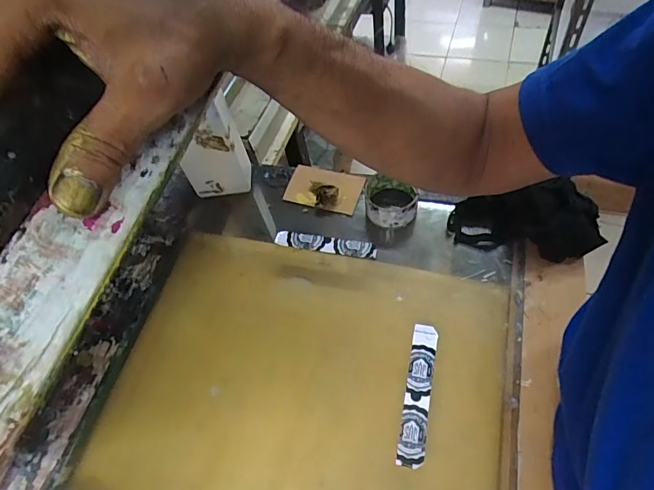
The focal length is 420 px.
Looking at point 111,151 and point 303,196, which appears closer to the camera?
point 111,151

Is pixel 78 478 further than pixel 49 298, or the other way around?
pixel 78 478

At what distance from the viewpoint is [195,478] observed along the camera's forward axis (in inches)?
20.02

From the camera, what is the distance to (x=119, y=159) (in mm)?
173

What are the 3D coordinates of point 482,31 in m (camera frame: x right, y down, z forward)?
(0.755, -1.039, 2.033)

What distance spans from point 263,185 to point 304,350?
0.950ft

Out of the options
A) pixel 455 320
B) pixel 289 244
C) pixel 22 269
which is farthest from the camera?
pixel 289 244

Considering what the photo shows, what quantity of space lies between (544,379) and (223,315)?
0.44 m

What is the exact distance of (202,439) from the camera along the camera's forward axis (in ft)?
1.73

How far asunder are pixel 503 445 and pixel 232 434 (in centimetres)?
32.8

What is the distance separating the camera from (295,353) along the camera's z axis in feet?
1.94

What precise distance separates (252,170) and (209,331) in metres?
0.28

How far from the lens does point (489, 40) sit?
2.03m

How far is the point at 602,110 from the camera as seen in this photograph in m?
0.26

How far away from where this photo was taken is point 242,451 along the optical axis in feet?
1.72

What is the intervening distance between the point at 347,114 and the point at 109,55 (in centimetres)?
14.0

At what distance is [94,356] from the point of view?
588mm

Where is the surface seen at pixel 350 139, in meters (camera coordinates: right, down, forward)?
(0.016, -0.071, 0.281)

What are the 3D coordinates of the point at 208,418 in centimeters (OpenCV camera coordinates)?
(-15.4, 22.5, 54.0)

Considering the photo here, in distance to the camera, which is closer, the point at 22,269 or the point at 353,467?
the point at 22,269

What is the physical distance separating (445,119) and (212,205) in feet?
1.63

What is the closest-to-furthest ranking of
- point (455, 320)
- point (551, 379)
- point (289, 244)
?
point (551, 379) → point (455, 320) → point (289, 244)

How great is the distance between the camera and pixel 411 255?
62.8cm
